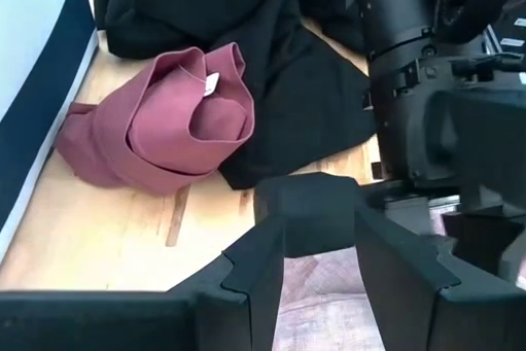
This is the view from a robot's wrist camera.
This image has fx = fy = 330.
fingertip proximity winner the pink cloth @ x=325, y=321 vs the big black garment @ x=163, y=15 ... the pink cloth
